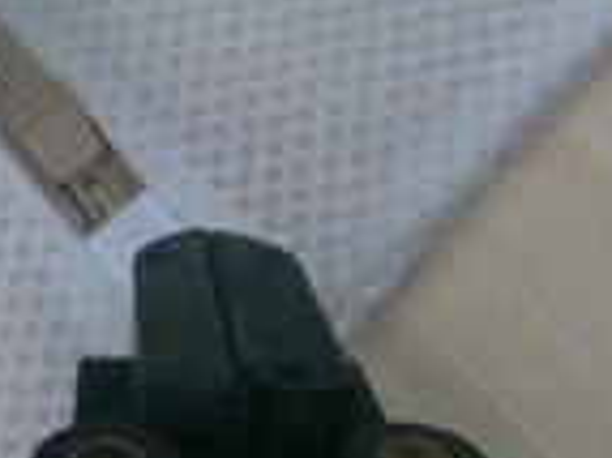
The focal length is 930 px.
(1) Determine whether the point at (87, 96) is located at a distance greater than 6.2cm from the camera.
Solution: yes
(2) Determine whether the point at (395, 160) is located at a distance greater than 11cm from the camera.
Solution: yes
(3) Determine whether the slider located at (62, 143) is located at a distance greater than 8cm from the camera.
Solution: yes
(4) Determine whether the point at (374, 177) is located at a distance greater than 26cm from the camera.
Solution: no
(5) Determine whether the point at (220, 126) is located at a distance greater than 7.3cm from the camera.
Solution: yes
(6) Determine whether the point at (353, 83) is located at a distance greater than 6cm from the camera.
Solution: yes
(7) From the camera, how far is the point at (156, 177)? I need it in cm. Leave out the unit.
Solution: 14.0
